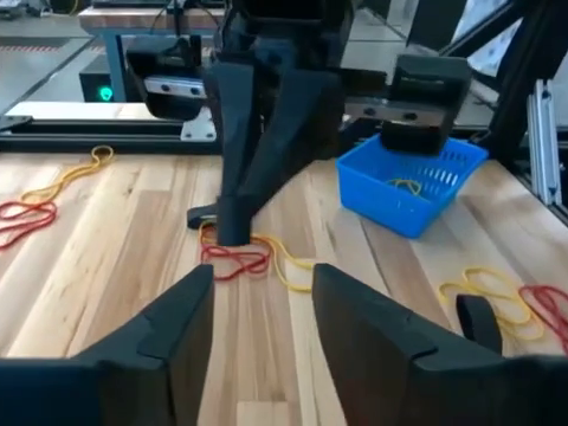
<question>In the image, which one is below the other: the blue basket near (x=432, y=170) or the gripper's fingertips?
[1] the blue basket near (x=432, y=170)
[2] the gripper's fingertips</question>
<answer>[2]</answer>
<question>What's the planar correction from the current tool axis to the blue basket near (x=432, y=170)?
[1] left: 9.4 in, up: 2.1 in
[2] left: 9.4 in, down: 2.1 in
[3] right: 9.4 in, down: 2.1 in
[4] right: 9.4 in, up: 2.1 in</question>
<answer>[3]</answer>
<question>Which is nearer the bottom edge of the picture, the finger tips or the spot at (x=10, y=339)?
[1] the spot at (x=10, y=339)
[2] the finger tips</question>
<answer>[1]</answer>
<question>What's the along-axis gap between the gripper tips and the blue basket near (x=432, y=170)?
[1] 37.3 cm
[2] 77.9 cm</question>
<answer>[1]</answer>
